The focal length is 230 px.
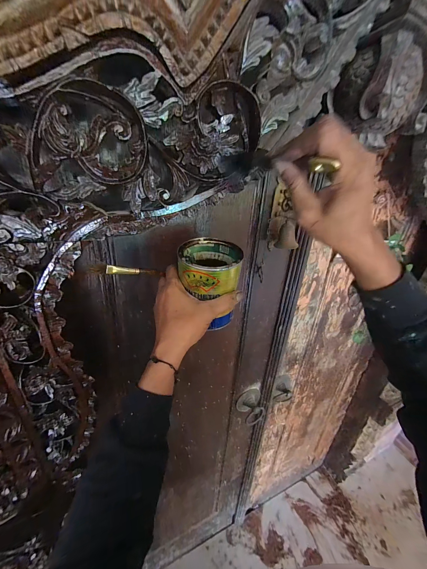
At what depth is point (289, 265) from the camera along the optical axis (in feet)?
1.952

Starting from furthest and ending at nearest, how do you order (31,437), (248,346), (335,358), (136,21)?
(335,358)
(248,346)
(31,437)
(136,21)

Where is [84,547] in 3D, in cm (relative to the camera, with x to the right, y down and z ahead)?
(-12.4, 25.3, 22.0)

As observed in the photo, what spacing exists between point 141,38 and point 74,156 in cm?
14.0

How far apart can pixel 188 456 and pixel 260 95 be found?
0.950 m

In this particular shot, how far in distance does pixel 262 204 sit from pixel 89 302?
409 mm

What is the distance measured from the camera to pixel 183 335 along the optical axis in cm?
30.0

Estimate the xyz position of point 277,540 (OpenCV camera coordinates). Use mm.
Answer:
(313, 1243, 1109)

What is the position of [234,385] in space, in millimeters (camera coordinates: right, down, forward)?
(67, 321, 729)

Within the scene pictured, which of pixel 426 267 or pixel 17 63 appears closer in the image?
pixel 17 63

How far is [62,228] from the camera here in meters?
0.285

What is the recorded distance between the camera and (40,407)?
14.98 inches

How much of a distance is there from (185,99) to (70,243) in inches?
8.96

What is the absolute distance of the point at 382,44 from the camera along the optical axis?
0.340 m

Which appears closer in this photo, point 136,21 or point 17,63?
point 17,63

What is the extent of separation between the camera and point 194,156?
1.018ft

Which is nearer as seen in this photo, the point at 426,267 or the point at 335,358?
the point at 426,267

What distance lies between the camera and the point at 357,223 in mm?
236

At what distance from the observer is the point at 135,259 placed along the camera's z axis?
0.440 m

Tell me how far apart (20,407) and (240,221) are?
51.4cm

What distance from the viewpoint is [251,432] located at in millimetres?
872

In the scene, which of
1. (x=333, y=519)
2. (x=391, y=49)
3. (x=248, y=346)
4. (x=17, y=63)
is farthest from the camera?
(x=333, y=519)

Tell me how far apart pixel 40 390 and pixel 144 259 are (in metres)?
0.275
